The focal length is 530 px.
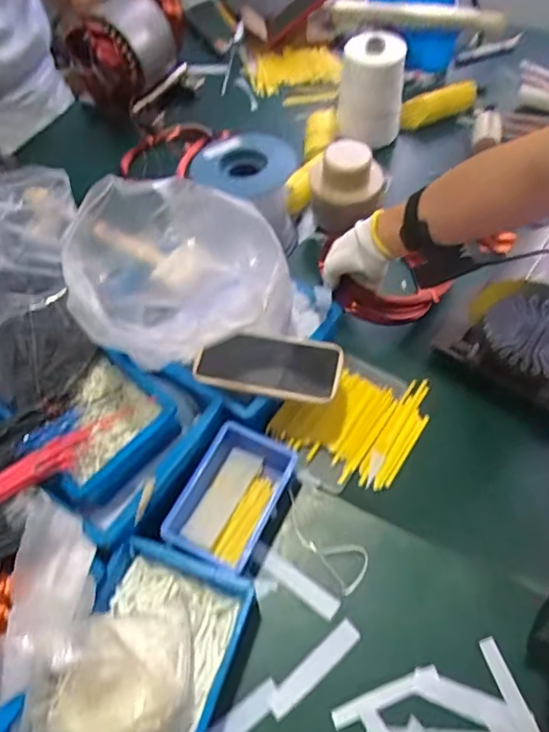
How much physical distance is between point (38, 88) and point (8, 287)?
0.997 metres

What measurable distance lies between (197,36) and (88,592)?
3.854ft

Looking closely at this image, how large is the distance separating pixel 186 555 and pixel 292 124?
856 mm

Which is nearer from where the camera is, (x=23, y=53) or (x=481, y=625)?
(x=481, y=625)

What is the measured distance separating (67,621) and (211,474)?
0.221 meters

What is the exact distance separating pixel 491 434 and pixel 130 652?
0.515 meters

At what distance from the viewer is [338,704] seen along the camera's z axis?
51.2 centimetres

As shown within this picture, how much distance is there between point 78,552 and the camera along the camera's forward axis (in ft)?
1.595

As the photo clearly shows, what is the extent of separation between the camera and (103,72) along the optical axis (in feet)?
3.071

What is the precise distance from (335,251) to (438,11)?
85.8cm

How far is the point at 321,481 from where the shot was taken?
63.4 cm

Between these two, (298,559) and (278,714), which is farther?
(298,559)

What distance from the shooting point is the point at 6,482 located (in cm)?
53.0

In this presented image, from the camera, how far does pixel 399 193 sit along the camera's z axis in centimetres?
101.5

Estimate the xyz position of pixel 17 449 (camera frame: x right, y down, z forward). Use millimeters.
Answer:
(-267, 86, 552)

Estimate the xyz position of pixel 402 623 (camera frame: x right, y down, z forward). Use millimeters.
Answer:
(133, 267, 551)

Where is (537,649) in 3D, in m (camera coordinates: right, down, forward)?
(0.249, 0.268, 0.502)

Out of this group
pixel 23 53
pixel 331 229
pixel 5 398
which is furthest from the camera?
pixel 23 53

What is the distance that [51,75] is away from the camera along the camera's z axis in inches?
53.67

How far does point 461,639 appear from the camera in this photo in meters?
0.544

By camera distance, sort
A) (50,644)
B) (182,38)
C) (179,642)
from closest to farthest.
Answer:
(50,644) < (179,642) < (182,38)

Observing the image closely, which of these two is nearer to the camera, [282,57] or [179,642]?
[179,642]

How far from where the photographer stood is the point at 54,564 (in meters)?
0.463
